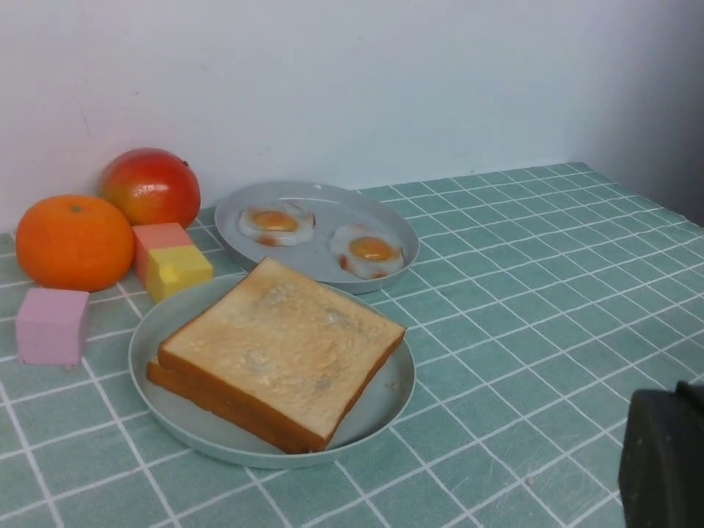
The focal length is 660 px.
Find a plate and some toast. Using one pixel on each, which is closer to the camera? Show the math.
Plate: at (338, 204), depth ~ 69.2 cm
Toast: at (279, 354), depth ~ 41.8 cm
Comparison: 41.8 < 69.2
Closer: toast
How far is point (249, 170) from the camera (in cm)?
64.1
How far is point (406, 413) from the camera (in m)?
0.471
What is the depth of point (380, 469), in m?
0.418
